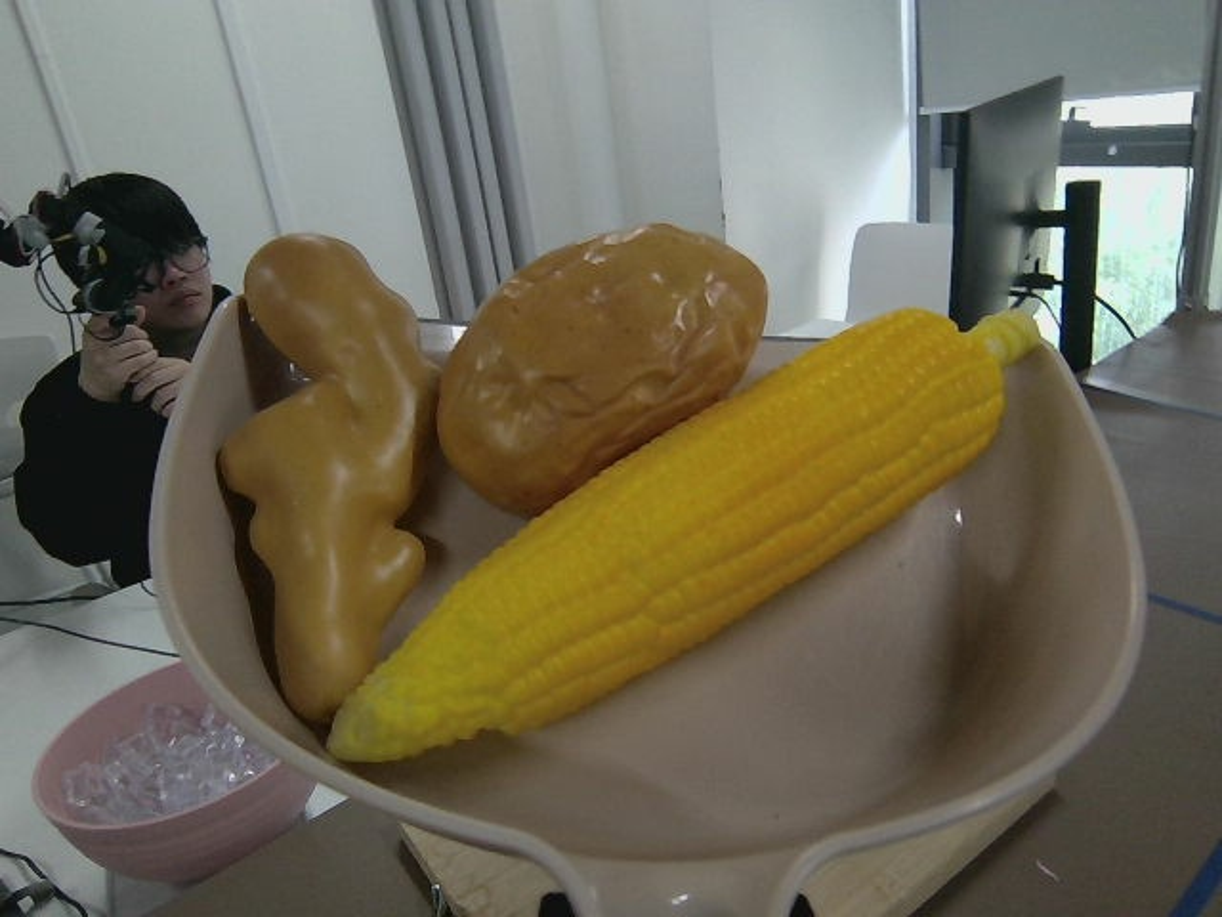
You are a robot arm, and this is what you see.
[request] If the robot collected items in top-down order as shown in the photo, which of the potato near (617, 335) or the corn would be collected later?
[reply] the corn
[request] If objects were handed over in order from the top of the image to the bottom, which of the potato or the corn would be handed over last?
[reply] the corn
